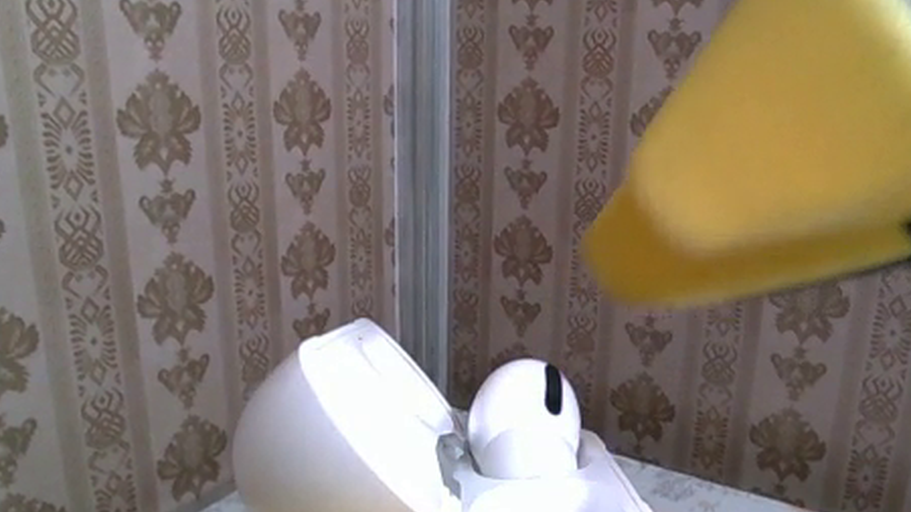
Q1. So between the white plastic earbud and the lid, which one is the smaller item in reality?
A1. white plastic earbud

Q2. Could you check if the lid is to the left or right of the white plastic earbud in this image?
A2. left

